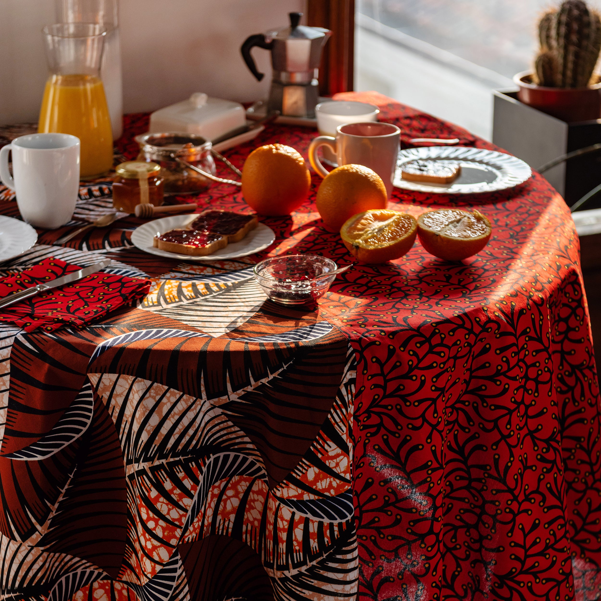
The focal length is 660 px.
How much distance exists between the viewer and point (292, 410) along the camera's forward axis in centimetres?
70

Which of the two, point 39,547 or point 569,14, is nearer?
point 39,547

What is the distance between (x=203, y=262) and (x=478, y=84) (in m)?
3.89

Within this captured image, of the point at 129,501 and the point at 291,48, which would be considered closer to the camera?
the point at 129,501

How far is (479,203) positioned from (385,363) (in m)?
0.53

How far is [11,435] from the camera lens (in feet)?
2.36

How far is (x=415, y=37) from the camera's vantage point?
15.6 ft

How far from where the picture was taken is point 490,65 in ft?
13.9

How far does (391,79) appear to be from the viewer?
187 inches

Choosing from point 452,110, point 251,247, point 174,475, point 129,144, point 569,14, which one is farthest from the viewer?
point 452,110

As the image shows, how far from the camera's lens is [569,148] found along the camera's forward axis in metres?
2.18

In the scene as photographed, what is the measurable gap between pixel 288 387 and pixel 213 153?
2.53 ft

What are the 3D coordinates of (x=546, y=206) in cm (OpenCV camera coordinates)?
(41, -16, 111)

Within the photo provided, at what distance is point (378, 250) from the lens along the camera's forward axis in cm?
88

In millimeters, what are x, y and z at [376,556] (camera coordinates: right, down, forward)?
(88, 296, 763)

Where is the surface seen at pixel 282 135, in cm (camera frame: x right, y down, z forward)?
(-4, -38, 153)

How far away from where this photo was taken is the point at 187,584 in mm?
735

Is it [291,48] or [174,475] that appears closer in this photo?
[174,475]

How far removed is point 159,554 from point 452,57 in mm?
4517

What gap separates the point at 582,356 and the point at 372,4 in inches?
146

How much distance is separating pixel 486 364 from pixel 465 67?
162 inches

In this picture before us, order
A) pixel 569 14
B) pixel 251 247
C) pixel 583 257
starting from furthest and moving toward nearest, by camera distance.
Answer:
pixel 569 14 > pixel 583 257 > pixel 251 247

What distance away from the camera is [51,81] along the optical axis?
1265 millimetres
